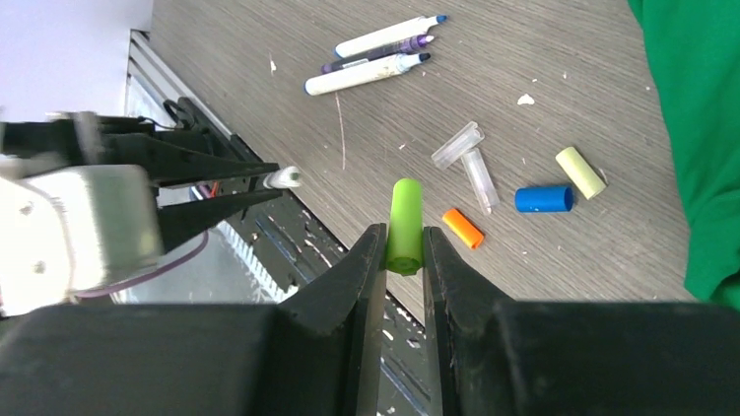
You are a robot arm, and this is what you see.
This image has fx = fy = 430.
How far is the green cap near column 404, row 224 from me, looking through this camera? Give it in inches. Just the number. 5.6
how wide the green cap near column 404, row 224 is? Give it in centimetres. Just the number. 1.1
